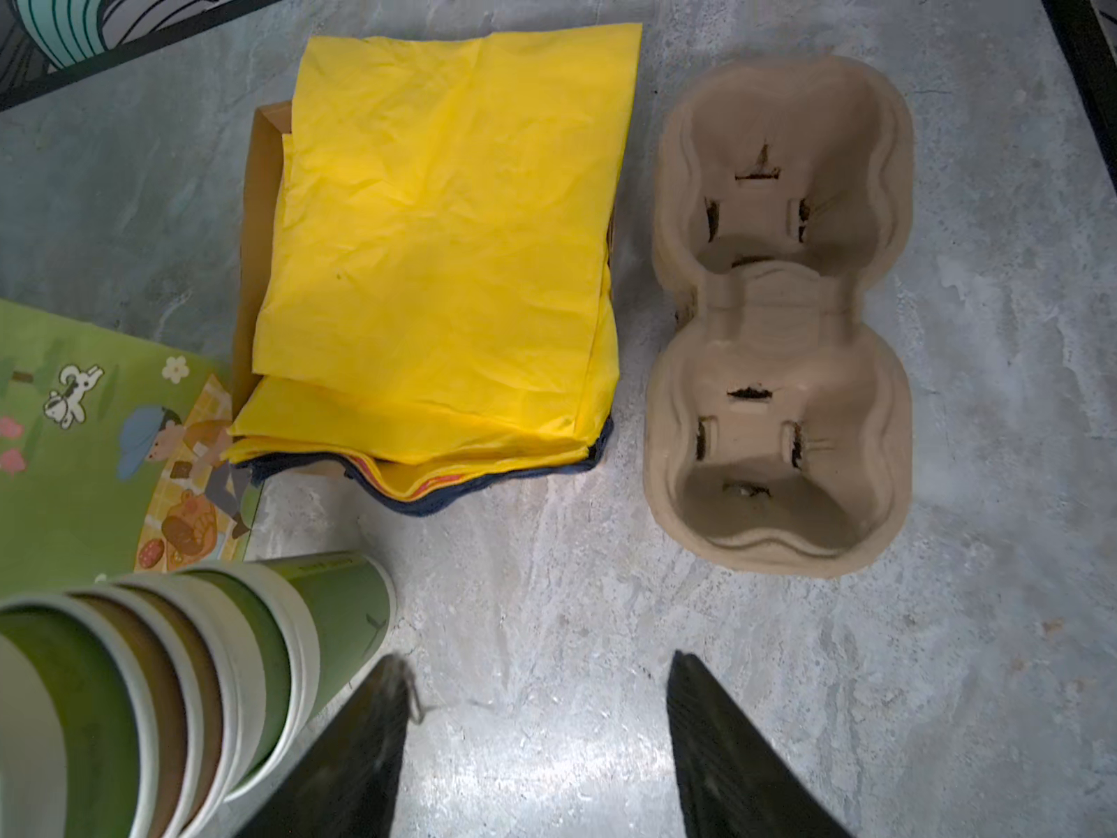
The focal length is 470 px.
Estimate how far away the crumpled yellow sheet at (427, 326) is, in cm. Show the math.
Real size: about 24.2 cm
Opposite edges: (416, 501), (447, 42)
Size in the image = sqrt((447 - 416)^2 + (501 - 42)^2) = 460 px
Depth = focal length * real size / size in the image = 470 * 24.2 / 460 = 24.7 cm
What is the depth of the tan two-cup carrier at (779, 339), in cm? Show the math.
Real size: about 21.1 cm
Opposite edges: (776, 573), (784, 57)
Size in the image = sqrt((784 - 776)^2 + (573 - 57)^2) = 516 px
Depth = focal length * real size / size in the image = 470 * 21.1 / 516 = 19.2 cm
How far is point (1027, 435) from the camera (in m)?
0.25
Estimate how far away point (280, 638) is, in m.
0.19
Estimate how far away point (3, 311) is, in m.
0.18
